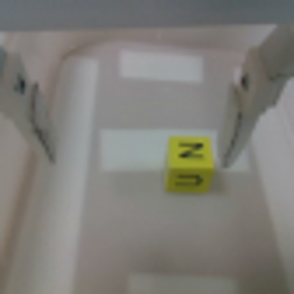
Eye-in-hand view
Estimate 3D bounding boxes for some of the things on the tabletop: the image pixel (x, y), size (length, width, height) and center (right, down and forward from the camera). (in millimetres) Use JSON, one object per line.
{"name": "yellow letter cube", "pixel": [190, 166], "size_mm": [37, 34, 38], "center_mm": [33, 17, 309]}

